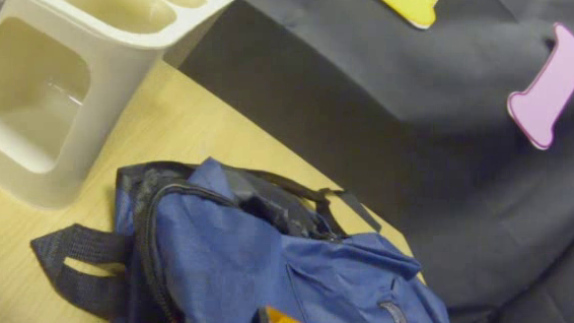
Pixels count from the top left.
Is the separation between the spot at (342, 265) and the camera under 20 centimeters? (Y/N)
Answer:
N
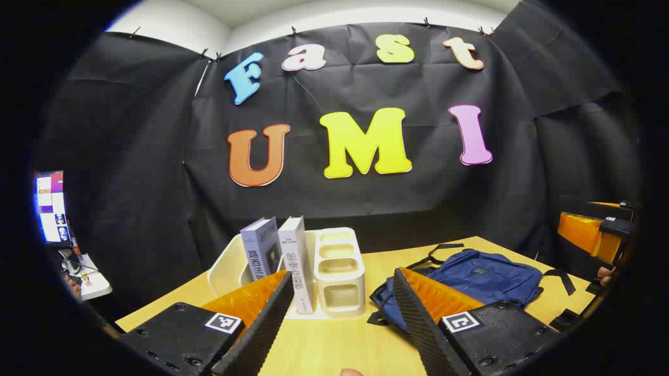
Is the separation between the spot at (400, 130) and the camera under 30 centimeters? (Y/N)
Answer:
N
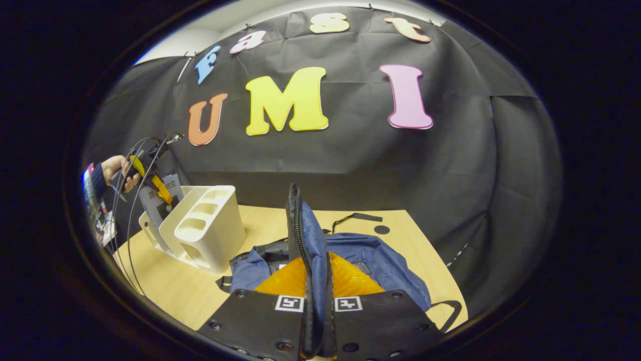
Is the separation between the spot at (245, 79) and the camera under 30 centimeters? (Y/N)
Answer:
N
